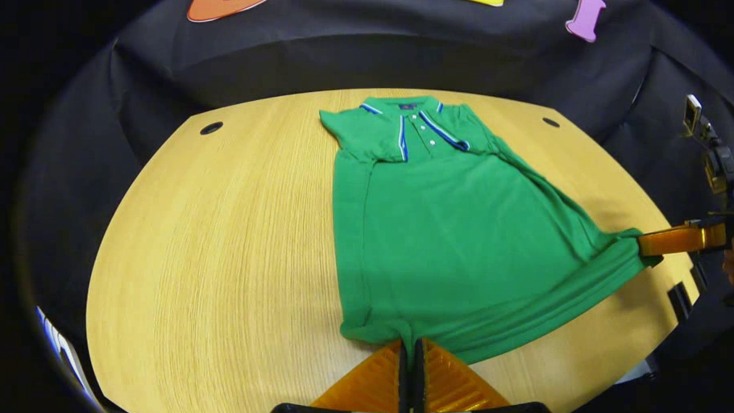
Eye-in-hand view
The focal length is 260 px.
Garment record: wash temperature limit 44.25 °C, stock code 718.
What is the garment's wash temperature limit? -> 44.25 °C
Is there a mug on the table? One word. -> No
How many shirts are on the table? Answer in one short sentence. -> There is one shirt on the table.
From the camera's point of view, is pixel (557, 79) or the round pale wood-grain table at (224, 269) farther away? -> pixel (557, 79)
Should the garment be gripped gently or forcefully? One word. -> Gently
